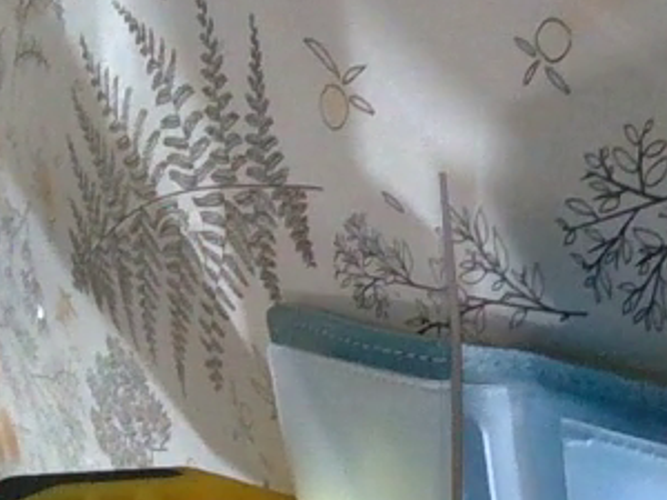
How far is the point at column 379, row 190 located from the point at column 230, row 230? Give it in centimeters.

5.8 cm.

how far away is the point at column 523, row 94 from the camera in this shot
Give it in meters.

0.114 m.

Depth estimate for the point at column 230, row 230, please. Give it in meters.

0.195 m.

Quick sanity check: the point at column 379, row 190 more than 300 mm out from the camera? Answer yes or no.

No.

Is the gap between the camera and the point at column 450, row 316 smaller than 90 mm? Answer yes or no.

No.

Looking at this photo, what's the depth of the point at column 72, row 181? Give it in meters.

0.280 m.

